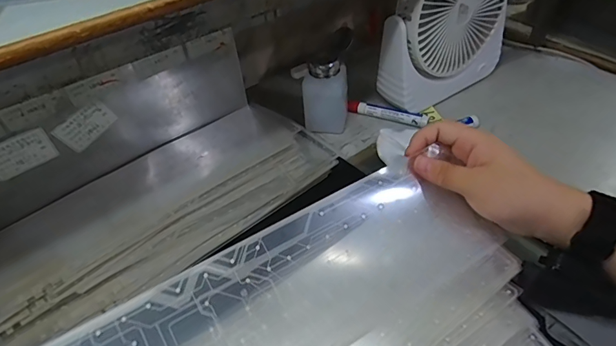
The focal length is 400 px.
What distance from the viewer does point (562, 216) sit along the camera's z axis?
1.070 feet

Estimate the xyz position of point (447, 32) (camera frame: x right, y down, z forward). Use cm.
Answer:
(17.9, -18.0, 51.9)

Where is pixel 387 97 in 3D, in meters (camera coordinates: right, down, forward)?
(0.113, -0.107, 0.573)

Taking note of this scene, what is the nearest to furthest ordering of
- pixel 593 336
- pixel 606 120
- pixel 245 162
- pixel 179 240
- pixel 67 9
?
pixel 67 9 → pixel 593 336 → pixel 179 240 → pixel 245 162 → pixel 606 120

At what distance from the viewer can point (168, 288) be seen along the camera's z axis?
1.026 ft

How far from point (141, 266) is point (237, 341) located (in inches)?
5.90

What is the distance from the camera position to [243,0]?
12.31 inches

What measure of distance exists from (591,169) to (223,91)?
1.531ft

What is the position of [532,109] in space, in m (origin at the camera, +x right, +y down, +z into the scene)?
(0.310, -0.088, 0.558)

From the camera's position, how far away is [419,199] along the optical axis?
37.3 centimetres

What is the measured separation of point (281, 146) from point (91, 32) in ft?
0.87

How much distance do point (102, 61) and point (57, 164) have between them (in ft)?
0.78

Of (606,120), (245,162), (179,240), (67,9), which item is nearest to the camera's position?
(67,9)

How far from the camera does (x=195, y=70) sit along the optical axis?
19.50 inches

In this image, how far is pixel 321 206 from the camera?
0.35m

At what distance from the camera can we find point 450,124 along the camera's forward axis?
1.186 feet

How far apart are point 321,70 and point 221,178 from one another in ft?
0.60

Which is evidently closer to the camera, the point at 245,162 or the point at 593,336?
the point at 593,336

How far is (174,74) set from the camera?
481mm

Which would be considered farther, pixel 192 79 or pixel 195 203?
pixel 192 79

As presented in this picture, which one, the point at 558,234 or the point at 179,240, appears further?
the point at 179,240

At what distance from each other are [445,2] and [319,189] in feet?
0.89

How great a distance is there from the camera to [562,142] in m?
0.52
